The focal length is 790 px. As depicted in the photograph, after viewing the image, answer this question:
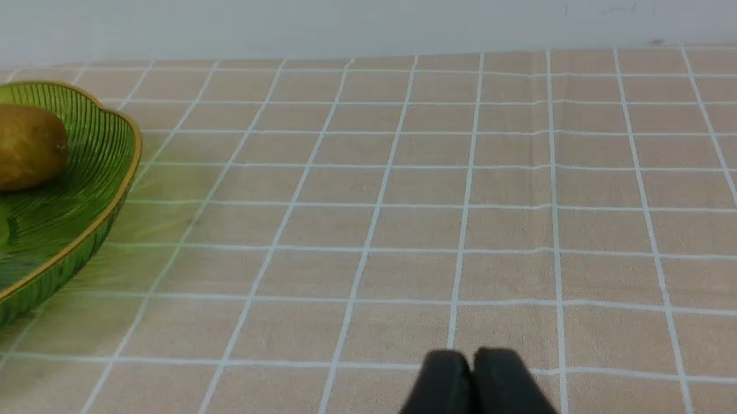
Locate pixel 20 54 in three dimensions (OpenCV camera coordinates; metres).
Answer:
(-0.272, -0.120, 0.658)

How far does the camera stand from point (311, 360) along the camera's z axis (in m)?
0.357

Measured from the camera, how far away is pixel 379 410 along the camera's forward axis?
32.9cm

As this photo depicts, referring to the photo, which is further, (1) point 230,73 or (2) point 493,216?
(1) point 230,73

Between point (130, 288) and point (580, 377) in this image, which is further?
point (130, 288)

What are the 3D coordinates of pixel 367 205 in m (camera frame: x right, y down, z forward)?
(0.000, -0.001, 0.452)

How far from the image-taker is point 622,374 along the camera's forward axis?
331 mm

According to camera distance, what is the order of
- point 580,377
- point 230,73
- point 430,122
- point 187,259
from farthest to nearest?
point 230,73 > point 430,122 > point 187,259 > point 580,377

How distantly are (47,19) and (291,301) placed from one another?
37.4 centimetres

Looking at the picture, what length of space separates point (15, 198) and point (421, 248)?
242 millimetres

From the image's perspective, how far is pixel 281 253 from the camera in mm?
423

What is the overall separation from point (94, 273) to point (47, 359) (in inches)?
2.35

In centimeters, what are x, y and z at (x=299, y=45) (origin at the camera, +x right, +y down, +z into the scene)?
(-5.3, -12.6, 62.6)

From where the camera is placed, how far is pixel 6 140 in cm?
46.6

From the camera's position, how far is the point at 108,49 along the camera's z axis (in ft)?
2.122

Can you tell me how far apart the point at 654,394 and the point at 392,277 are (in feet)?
0.453

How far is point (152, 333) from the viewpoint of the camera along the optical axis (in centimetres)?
38.1

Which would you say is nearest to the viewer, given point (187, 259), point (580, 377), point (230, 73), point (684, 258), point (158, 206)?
point (580, 377)

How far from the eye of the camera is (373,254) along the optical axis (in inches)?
16.31

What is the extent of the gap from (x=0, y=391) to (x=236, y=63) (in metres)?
0.333

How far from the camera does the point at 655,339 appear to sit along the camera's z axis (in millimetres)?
345

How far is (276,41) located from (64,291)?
285 mm

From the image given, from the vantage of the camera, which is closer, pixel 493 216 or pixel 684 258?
pixel 684 258
